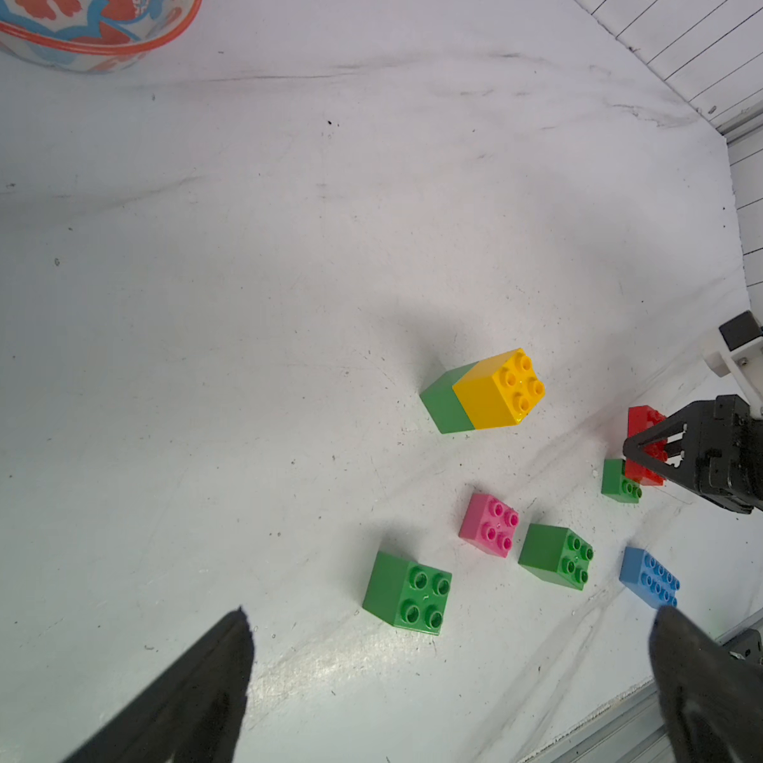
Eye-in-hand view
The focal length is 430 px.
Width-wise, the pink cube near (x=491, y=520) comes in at 1.4 inches.
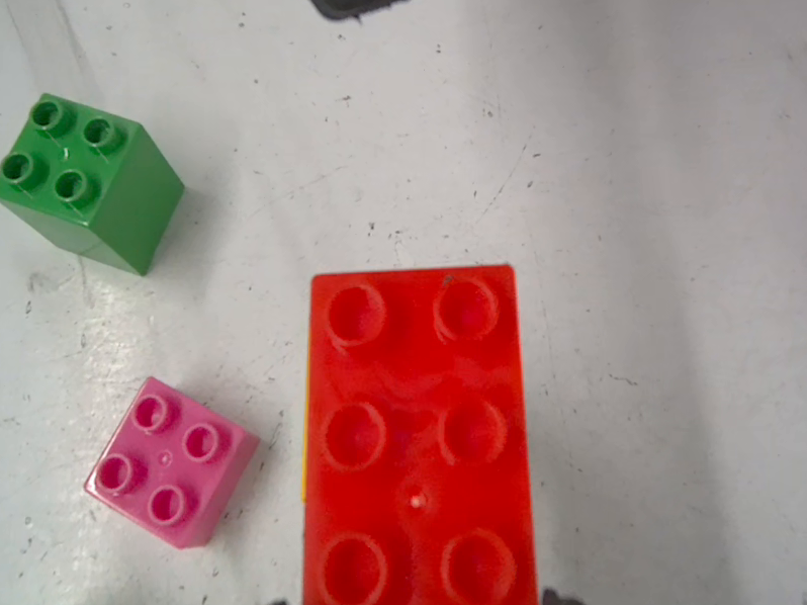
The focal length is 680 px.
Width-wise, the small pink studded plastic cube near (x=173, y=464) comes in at 1.4 inches.
